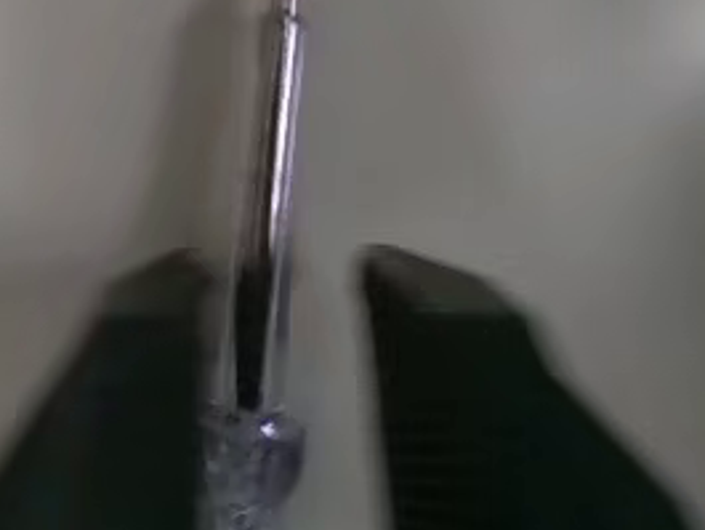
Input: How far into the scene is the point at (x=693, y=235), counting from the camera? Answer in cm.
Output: 12.3 cm
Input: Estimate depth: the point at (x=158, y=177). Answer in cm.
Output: 9.4 cm
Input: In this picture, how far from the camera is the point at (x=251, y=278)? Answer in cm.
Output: 9.7 cm
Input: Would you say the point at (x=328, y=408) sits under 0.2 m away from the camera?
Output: yes
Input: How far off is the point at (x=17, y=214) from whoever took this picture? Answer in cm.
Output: 8.7 cm
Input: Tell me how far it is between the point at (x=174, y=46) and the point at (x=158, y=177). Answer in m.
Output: 0.012 m
